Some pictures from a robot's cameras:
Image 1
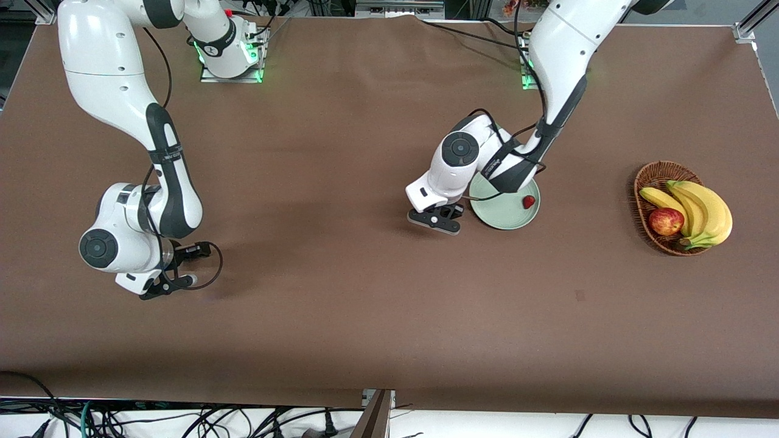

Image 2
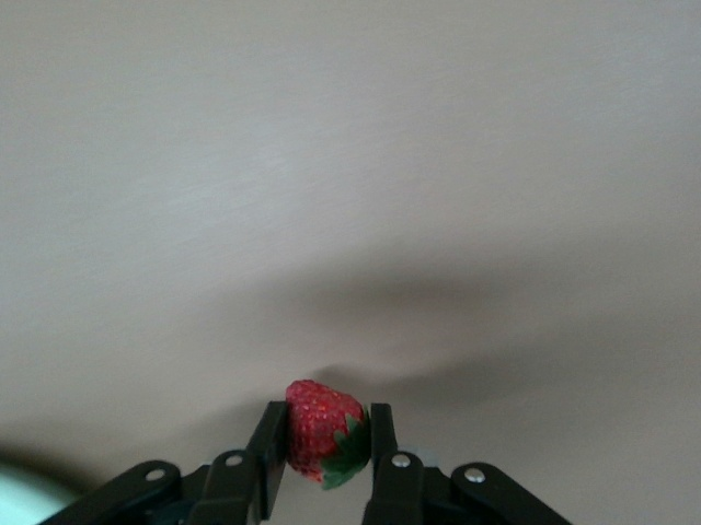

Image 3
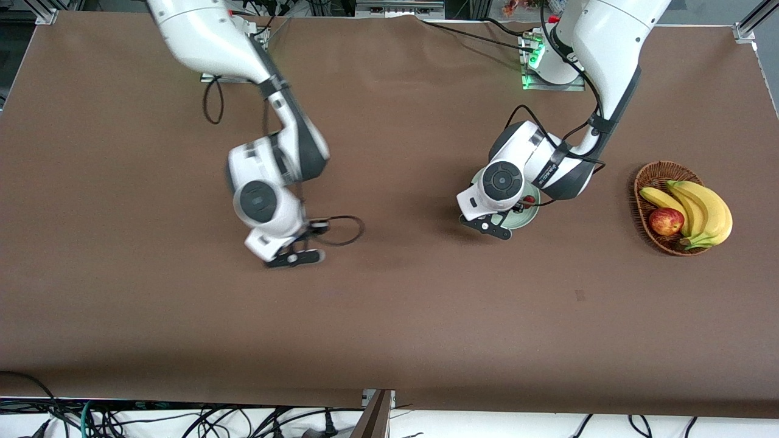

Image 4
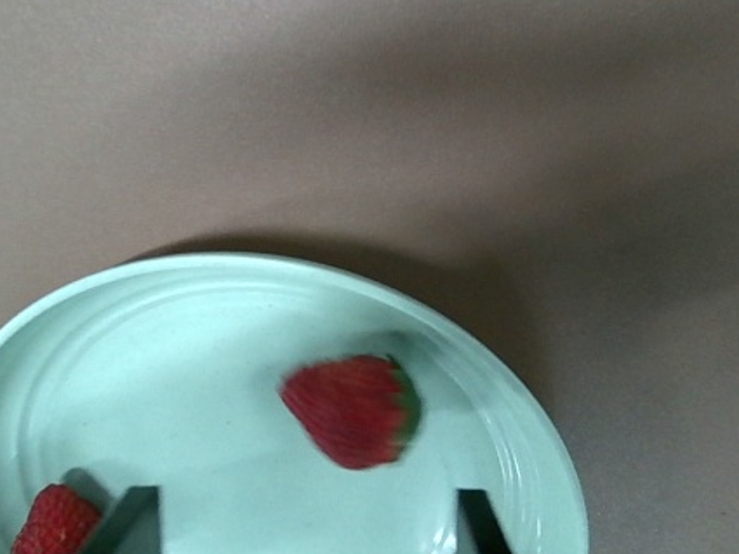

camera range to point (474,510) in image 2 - 10.1 cm
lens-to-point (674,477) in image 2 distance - 20.4 cm
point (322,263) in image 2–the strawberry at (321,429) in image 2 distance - 7.3 cm
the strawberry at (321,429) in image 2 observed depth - 14.7 cm
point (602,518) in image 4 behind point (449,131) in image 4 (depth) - 5.1 cm
